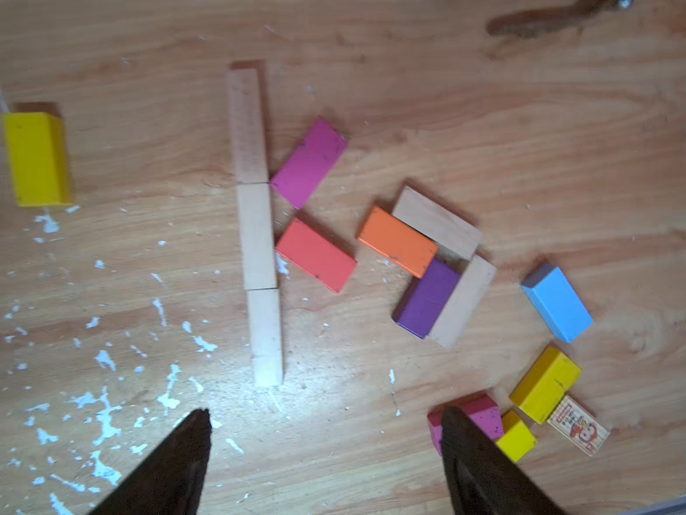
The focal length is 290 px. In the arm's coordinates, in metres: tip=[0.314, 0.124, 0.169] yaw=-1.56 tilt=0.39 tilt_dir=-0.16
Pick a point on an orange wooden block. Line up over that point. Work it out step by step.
Orange wooden block: at (386, 236)
Going straight down, the gripper lands at: (316, 304)
Error right in the image ≈ 0.056 m
Error up in the image ≈ 0.055 m
Image right, in the arm's axes = (cos(yaw), sin(yaw)) = (cos(-1.56), sin(-1.56)) = (0.011, -1.000)
Image up, in the arm's axes = (-sin(yaw), cos(yaw)) = (1.000, 0.011)
Move = error right · image right + error up · image up = 0.056 · (0.011, -1.000) + 0.055 · (1.000, 0.011) = (0.056, -0.055) m
Goal = tip + move = (0.314, 0.124) + (0.056, -0.055) = (0.370, 0.069) m
Distance to move = √(0.056² + (-0.055)²) = 0.078 m
Lined up before the move (within 0.02 m)? 0.078 ≥ 0.02, so no
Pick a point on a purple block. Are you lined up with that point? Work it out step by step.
Purple block: at (316, 154)
Going straight down, the gripper lands at: (316, 304)
Error right in the image ≈ -0.001 m
Error up in the image ≈ 0.112 m
Image right, in the arm's axes = (cos(yaw), sin(yaw)) = (cos(-1.56), sin(-1.56)) = (0.011, -1.000)
Image up, in the arm's axes = (-sin(yaw), cos(yaw)) = (1.000, 0.011)
Move = error right · image right + error up · image up = -0.001 · (0.011, -1.000) + 0.112 · (1.000, 0.011) = (0.112, 0.002) m
Goal = tip + move = (0.314, 0.124) + (0.112, 0.002) = (0.426, 0.126) m
Distance to move = √(0.112² + 0.002²) = 0.112 m
Lined up (within 0.02 m)? 0.112 ≥ 0.02, so no
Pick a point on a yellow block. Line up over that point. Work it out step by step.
Yellow block: at (31, 130)
Going straight down, the gripper lands at: (316, 304)
Error right in the image ≈ -0.201 m
Error up in the image ≈ 0.121 m
Image right, in the arm's axes = (cos(yaw), sin(yaw)) = (cos(-1.56), sin(-1.56)) = (0.011, -1.000)
Image up, in the arm's axes = (-sin(yaw), cos(yaw)) = (1.000, 0.011)
Move = error right · image right + error up · image up = -0.201 · (0.011, -1.000) + 0.121 · (1.000, 0.011) = (0.119, 0.202) m
Goal = tip + move = (0.314, 0.124) + (0.119, 0.202) = (0.433, 0.326) m
Distance to move = √(0.119² + 0.202²) = 0.234 m
Lined up before the move (within 0.02 m)? 0.234 ≥ 0.02, so no
